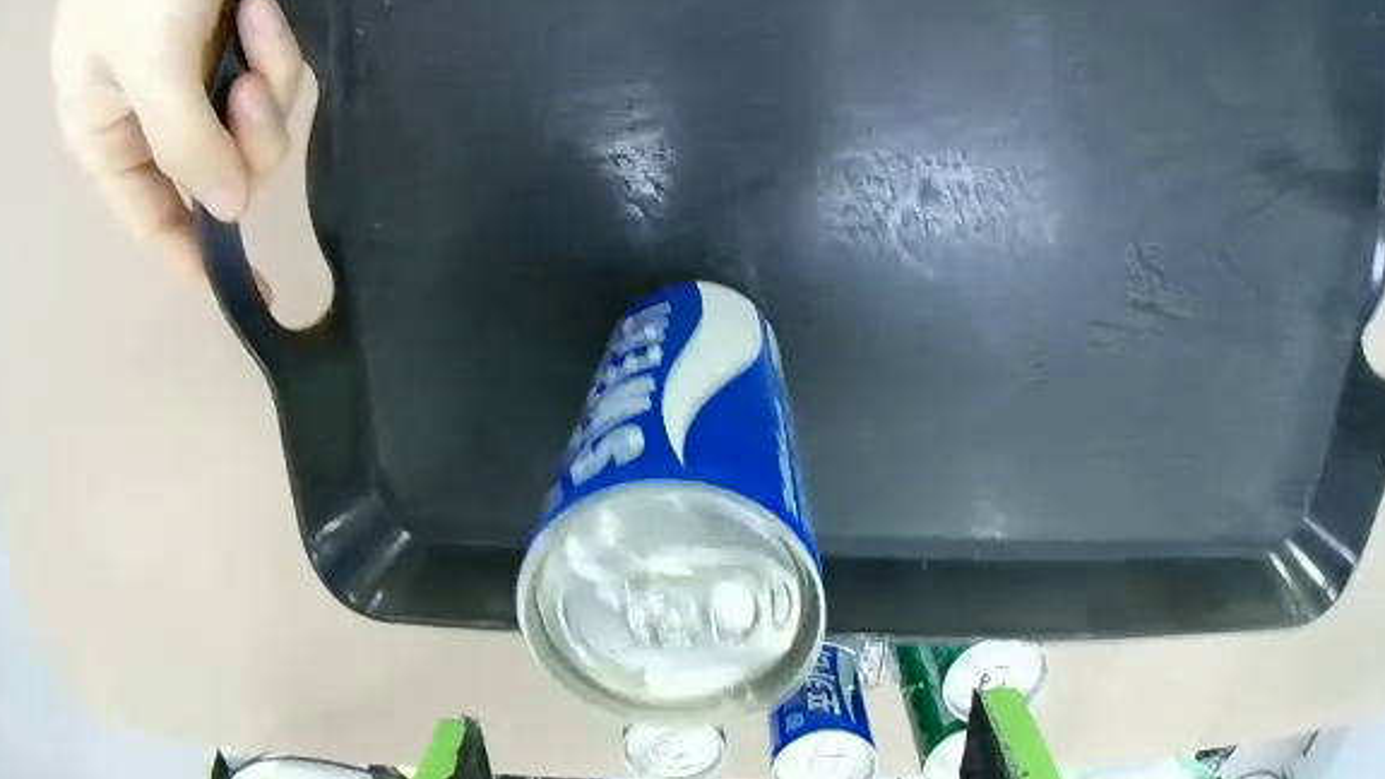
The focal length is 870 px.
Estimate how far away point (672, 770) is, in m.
0.43
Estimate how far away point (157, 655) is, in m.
0.58
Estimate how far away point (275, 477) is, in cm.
50.6
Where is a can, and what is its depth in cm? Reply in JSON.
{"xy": [821, 732], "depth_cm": 39.0}
